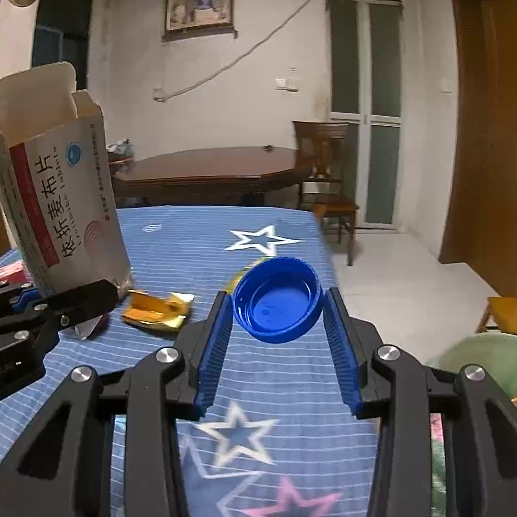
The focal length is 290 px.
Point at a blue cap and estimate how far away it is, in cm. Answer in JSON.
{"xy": [277, 297], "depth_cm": 12.4}
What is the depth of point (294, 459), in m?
0.18
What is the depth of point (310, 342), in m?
0.32
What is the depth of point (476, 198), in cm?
169.9
